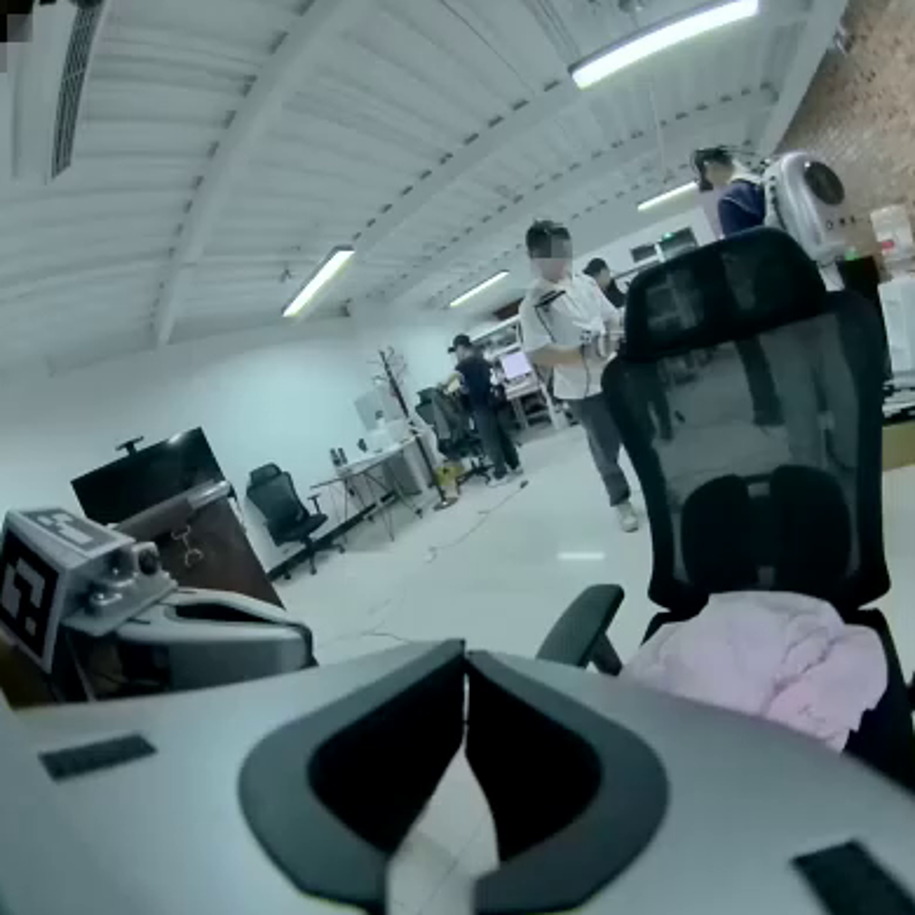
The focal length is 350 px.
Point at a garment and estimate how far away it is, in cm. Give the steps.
Pixel: (571, 315)
Opposite edges: (524, 343), (606, 334)
Size in the image = sqrt((606 - 524)**2 + (343 - 334)**2) = 82 px
Physical size ~ 39.3 cm
Depth = focal length * physical size / size in the image = 350 * 39.3 / 82 = 167.7 cm
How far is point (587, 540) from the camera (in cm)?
198.7
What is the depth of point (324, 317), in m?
4.53
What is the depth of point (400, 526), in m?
3.60
